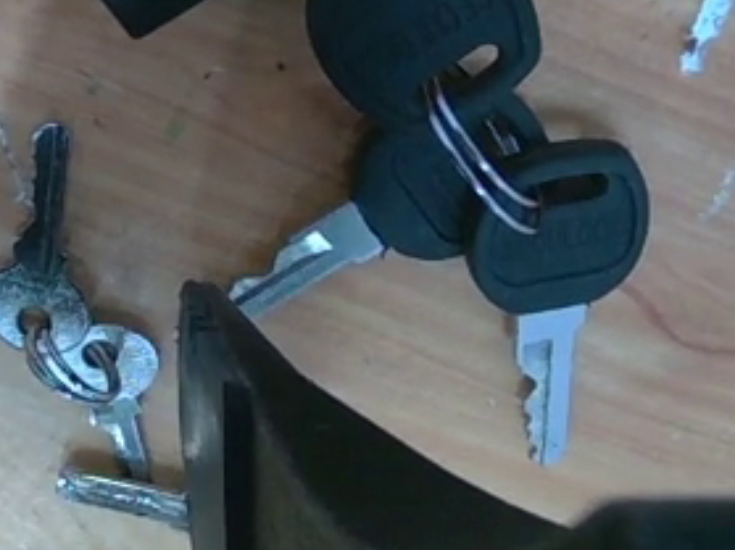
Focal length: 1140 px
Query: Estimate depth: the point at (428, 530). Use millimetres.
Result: Approximately 76 millimetres.
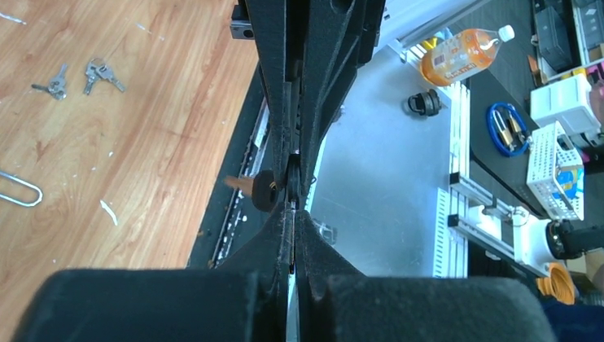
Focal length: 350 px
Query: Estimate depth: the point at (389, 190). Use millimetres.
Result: Approximately 718 millimetres.
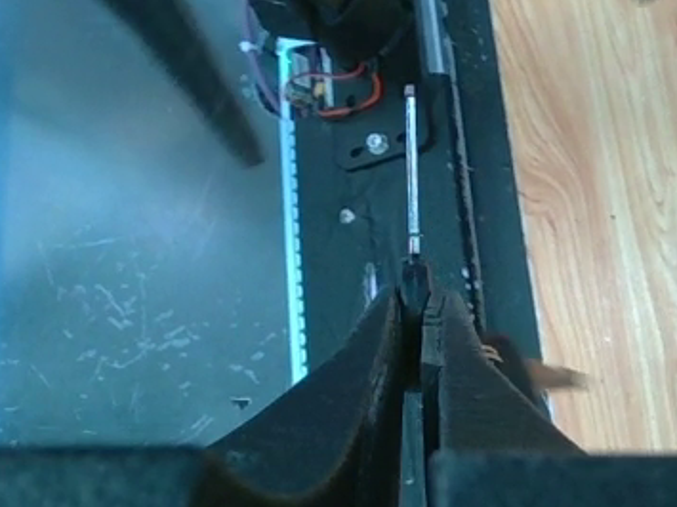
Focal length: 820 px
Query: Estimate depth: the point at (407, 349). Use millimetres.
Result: Approximately 119 millimetres.
